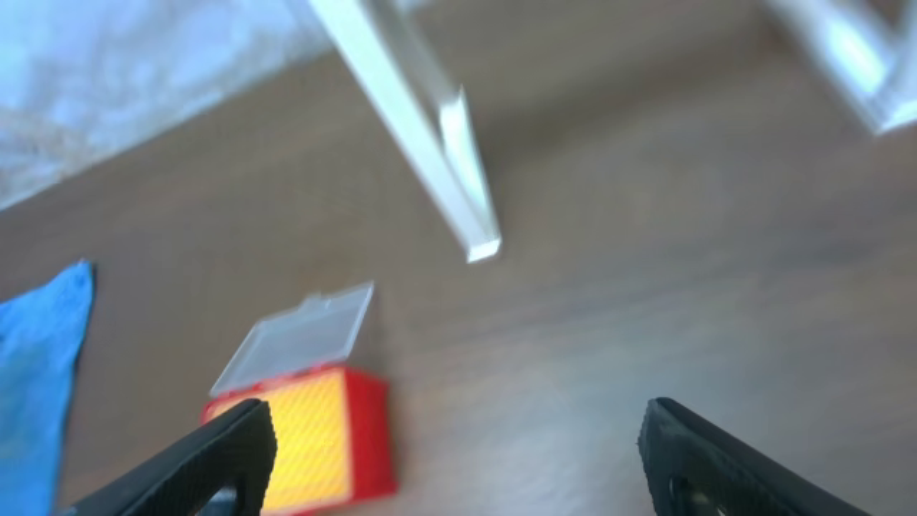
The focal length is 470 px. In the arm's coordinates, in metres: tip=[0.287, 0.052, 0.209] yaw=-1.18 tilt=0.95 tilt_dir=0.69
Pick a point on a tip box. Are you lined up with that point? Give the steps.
Tip box: pixel (310, 429)
Going straight down, the gripper lands at: (596, 444)
Gap right in the image ~ -0.172 m
Gap up in the image ~ 0.005 m
Image right, in the arm's axes = (cos(yaw), sin(yaw)) = (cos(-1.18), sin(-1.18)) = (0.381, -0.925)
Image up, in the arm's axes = (-sin(yaw), cos(yaw)) = (0.925, 0.381)
Move = gap right * image right + gap up * image up = -0.172 * (0.381, -0.925) + 0.005 * (0.925, 0.381) = (-0.061, 0.161) m
Goal = tip + move = (0.287, 0.052) + (-0.061, 0.161) = (0.226, 0.213) m
Distance to move = sqrt((-0.061)**2 + 0.161**2) = 0.172 m
Lined up (within 0.02 m)? 0.172 >= 0.02, so no
